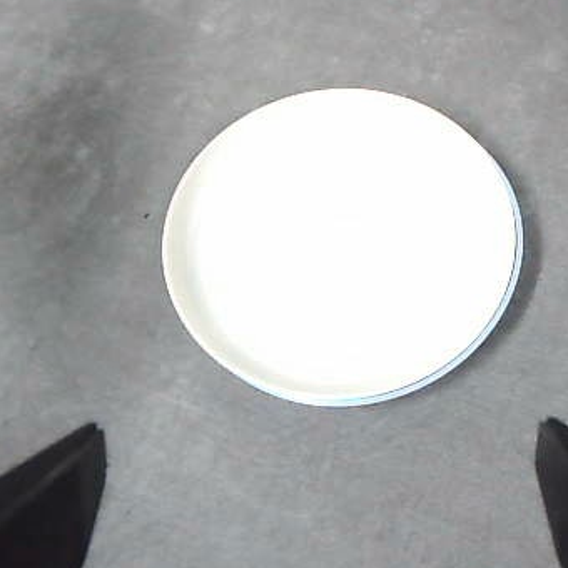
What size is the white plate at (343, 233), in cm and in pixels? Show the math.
True size ~ 20.0 cm
Edges: (223, 365), (460, 128)
Size in the image = sqrt((460 - 223)**2 + (365 - 128)**2) = 335 px
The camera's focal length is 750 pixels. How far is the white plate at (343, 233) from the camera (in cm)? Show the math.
Distance = focal length * true size / size in the image = 750 * 20.0 / 335 = 44.8 cm
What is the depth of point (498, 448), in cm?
39.1
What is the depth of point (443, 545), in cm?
37.4
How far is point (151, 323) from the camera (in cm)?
46.5
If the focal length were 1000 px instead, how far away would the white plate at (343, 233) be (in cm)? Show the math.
Distance = focal length * true size / size in the image = 1000 * 20.0 / 335 = 59.7 cm
